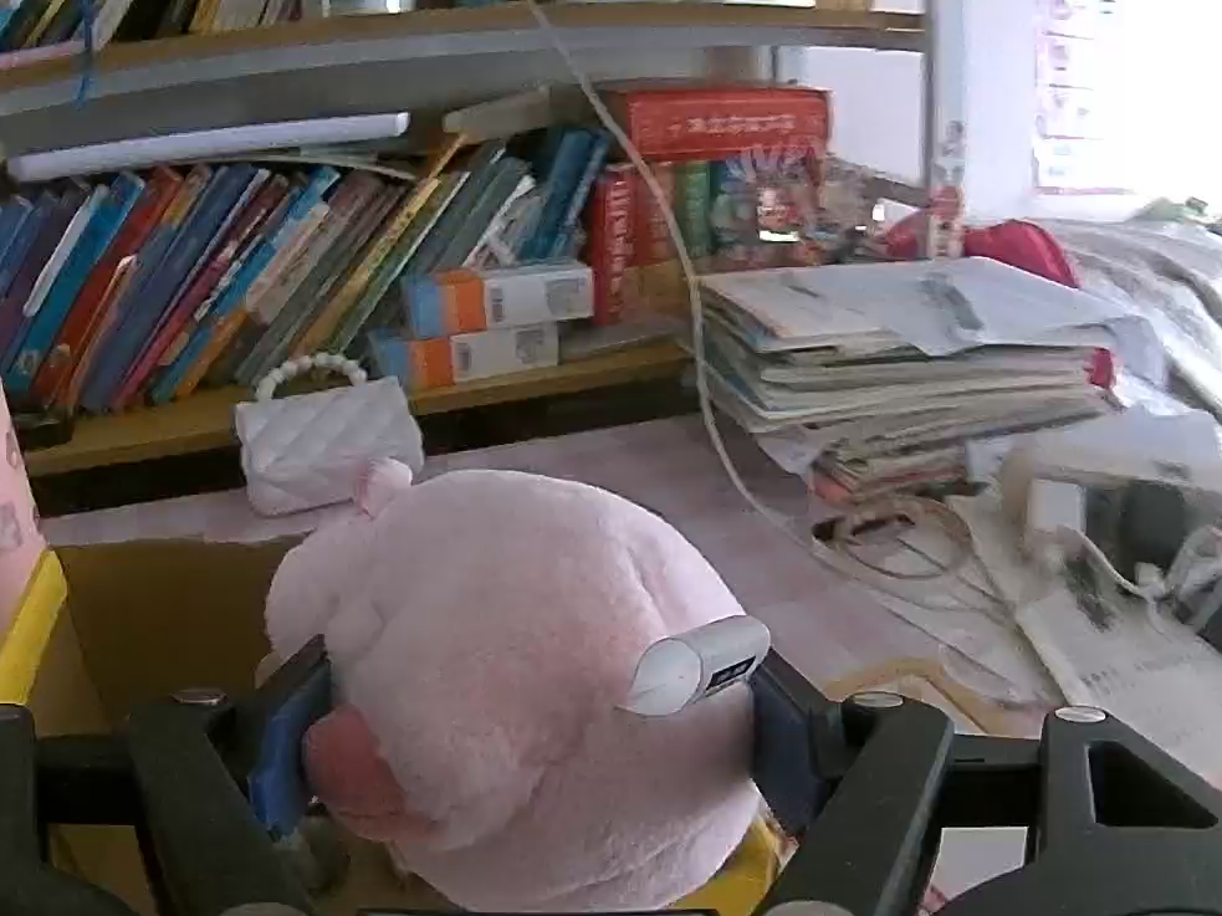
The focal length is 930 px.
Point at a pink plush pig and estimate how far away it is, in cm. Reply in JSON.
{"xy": [519, 668], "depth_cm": 10.5}
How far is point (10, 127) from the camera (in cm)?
65.5
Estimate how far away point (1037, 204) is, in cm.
118.4
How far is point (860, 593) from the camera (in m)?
0.514
